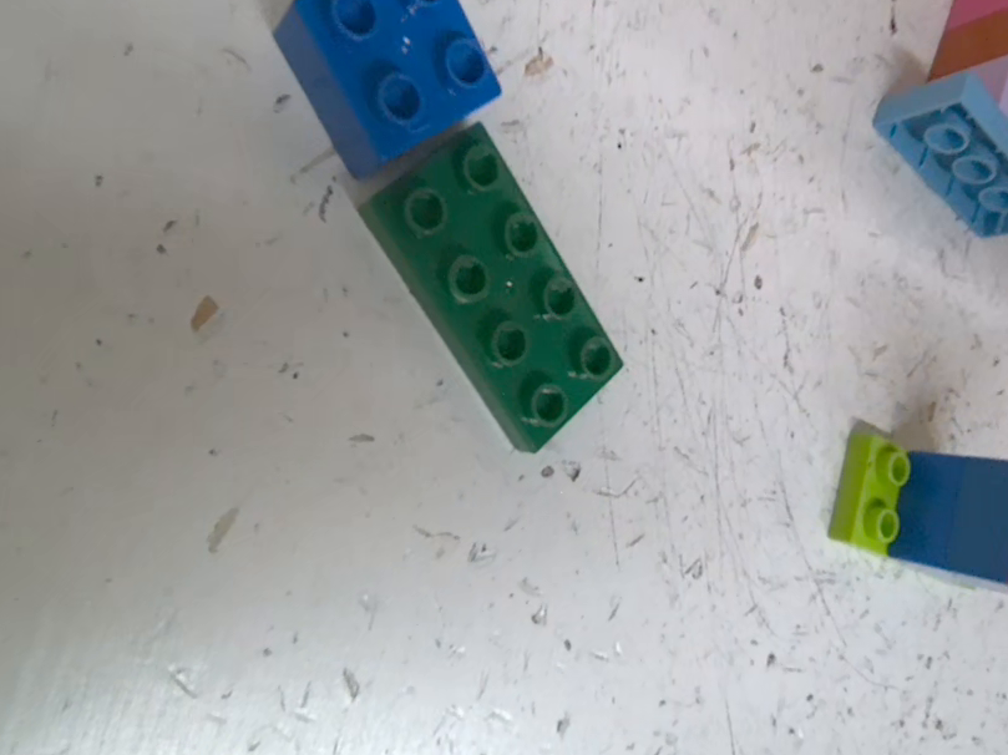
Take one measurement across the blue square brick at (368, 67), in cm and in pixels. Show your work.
Actual size ≈ 3.5 cm
Edges: (309, 99), (465, 16)
Apparent size = √((465 - 309)² + (99 - 16)²) = 177 px
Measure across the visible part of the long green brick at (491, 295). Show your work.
Actual size ≈ 3.2 cm
Edges: (438, 330), (557, 253)
Apparent size = √((557 - 438)² + (330 - 253)²) = 142 px
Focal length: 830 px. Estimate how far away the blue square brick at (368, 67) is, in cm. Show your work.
Distance = focal length × actual size / apparent size = 830 × 3.5 / 177 = 16.4 cm
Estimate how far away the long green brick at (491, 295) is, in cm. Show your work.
Distance = focal length × actual size / apparent size = 830 × 3.2 / 142 = 18.7 cm
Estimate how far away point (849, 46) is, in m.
0.256
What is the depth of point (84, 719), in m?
0.150
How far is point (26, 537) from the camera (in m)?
0.146
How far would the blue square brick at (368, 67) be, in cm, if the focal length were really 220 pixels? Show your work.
Distance = focal length × actual size / apparent size = 220 × 3.5 / 177 = 4.4 cm
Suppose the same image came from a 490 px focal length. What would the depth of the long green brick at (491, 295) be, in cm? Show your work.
Distance = focal length × actual size / apparent size = 490 × 3.2 / 142 = 11.0 cm
